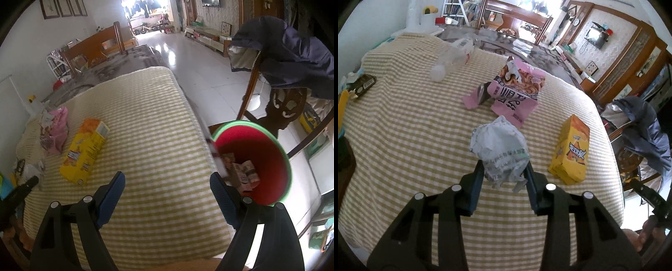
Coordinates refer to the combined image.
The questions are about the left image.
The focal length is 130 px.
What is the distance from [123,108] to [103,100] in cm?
9.6

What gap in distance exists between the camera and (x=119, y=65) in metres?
0.465

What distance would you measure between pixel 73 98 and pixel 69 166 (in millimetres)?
341

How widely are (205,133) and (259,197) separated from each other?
1.001 ft

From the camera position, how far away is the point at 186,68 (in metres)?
1.768

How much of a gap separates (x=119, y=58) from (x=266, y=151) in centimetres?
75.0

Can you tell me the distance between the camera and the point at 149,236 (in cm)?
14.0

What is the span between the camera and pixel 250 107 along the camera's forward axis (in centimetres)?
55.6

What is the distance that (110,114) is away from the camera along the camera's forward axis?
0.932 feet

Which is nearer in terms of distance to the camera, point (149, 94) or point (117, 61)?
point (149, 94)

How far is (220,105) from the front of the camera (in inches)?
49.26

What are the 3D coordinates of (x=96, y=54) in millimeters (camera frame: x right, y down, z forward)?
(-443, -540, 578)

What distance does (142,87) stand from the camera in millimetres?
320

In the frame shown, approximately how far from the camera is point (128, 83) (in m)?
0.346

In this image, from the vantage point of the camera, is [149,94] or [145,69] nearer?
[149,94]

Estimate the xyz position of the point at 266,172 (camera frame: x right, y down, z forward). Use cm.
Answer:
(31.3, 10.1, 30.7)

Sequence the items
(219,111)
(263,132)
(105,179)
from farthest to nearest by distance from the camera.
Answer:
1. (219,111)
2. (263,132)
3. (105,179)
